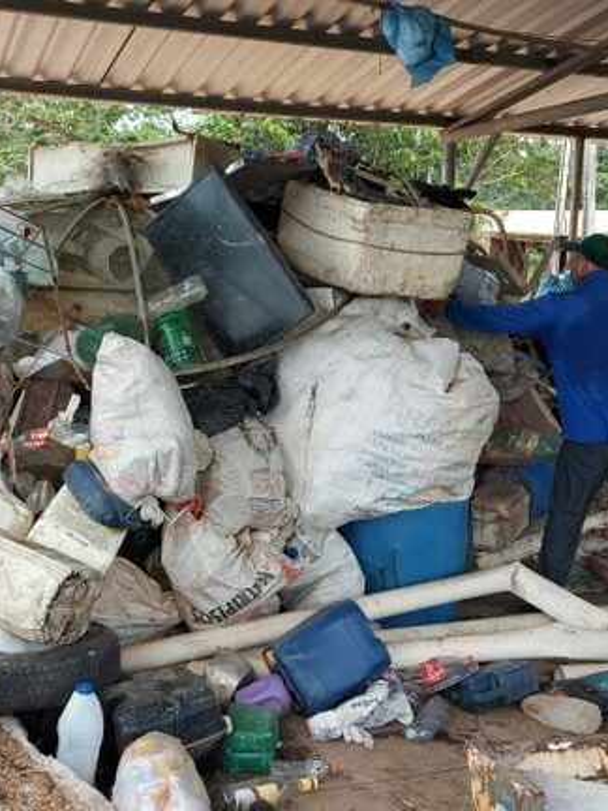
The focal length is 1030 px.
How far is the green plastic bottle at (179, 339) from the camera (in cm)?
425.0
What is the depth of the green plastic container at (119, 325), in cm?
433.6
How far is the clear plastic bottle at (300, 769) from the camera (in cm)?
324.6
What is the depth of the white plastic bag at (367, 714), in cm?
354.3
